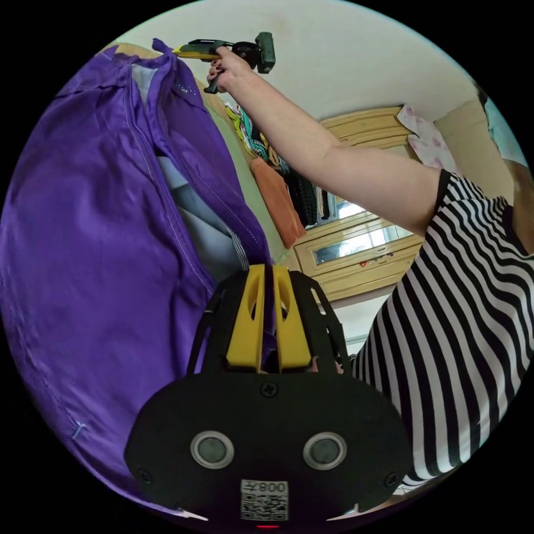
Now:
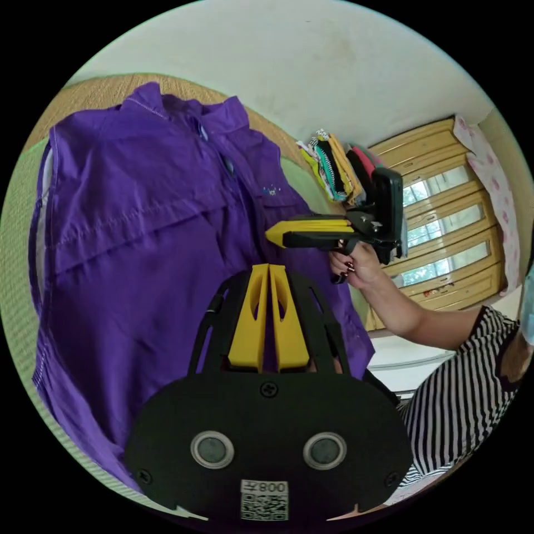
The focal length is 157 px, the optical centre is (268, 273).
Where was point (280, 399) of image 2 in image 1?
on the gripper
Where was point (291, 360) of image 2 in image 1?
on the gripper
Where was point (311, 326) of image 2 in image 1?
on the gripper
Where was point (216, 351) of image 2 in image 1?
on the gripper
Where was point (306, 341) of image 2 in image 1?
on the gripper
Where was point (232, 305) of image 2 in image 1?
on the gripper
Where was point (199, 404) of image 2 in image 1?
on the gripper
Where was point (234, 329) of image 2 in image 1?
on the gripper
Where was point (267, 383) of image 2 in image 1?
on the gripper
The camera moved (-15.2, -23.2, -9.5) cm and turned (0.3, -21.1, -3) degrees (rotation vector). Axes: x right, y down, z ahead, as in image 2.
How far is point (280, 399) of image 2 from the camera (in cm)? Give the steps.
Same point in image 1: it moves with the camera, so can't triangulate
Depth by eye ~ 4.4 cm
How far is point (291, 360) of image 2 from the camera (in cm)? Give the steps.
Same point in image 1: it moves with the camera, so can't triangulate
Depth by eye ~ 6.4 cm
